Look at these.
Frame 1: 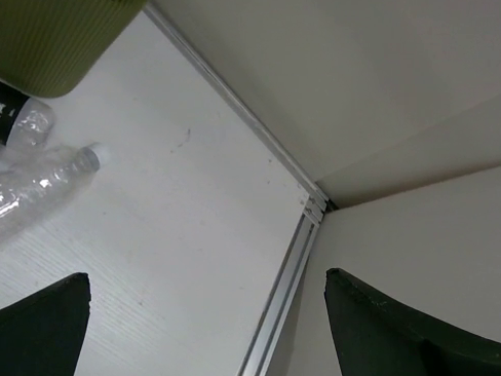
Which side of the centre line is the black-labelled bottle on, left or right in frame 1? left
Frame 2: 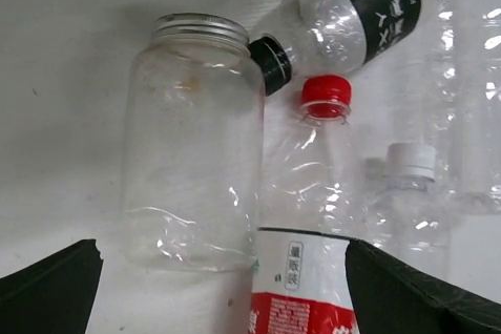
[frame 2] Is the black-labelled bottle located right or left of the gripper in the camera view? right
